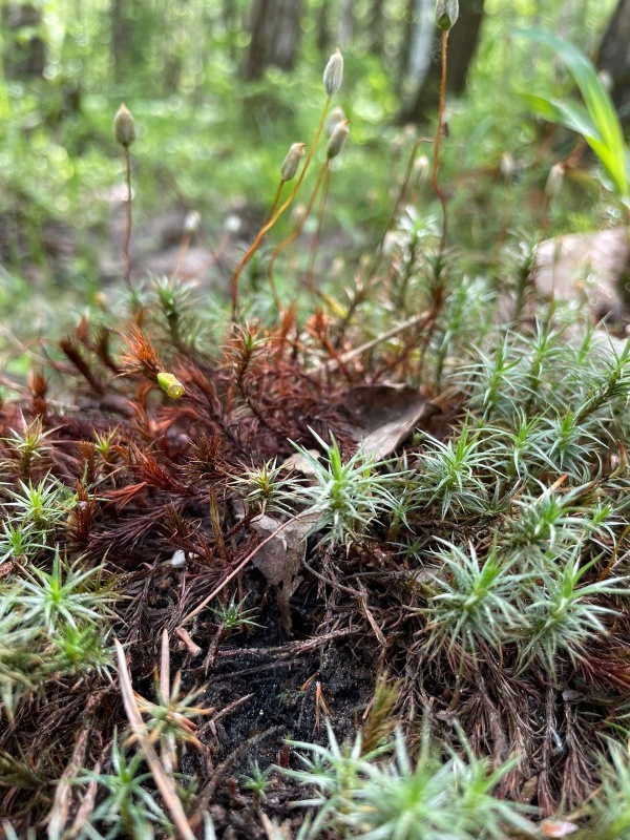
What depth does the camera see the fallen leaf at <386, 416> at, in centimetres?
15.7 cm

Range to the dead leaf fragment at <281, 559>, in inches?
5.2 in

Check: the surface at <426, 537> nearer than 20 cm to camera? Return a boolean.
true

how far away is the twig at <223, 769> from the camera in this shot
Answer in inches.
4.4 in

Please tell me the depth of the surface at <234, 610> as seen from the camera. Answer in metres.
0.126 m

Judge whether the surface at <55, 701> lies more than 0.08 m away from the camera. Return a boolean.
true

